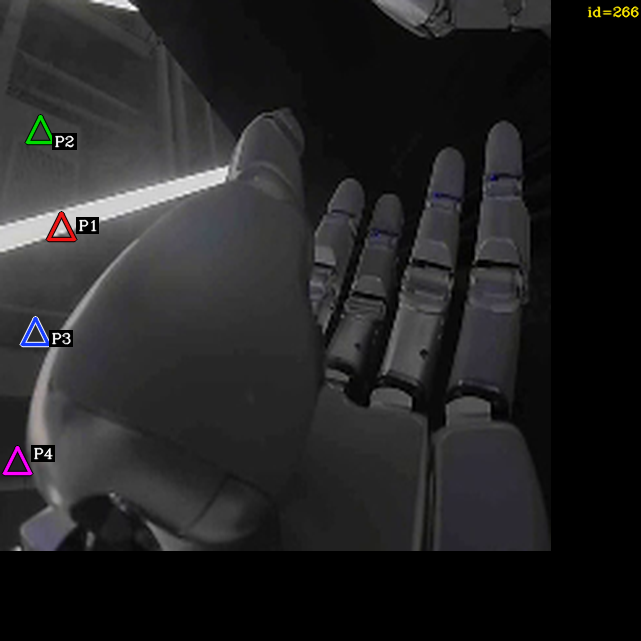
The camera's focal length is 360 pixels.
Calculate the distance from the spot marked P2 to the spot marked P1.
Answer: roughly 4 feet
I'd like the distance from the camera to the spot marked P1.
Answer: roughly 5 feet
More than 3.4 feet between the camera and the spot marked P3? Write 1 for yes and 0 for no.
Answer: 1
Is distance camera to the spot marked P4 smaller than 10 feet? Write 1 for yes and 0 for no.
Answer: 1
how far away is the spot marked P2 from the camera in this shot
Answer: roughly 7 feet
